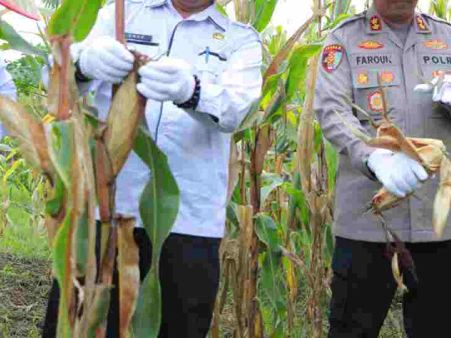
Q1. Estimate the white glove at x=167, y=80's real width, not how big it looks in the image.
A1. ~0.10 m.

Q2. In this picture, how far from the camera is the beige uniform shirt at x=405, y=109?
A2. ~3.17 m.

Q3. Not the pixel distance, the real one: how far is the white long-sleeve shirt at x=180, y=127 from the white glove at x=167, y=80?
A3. ~0.40 m.

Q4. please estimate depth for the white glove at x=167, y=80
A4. ~2.44 m.

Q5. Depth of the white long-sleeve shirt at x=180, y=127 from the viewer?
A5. ~2.81 m.

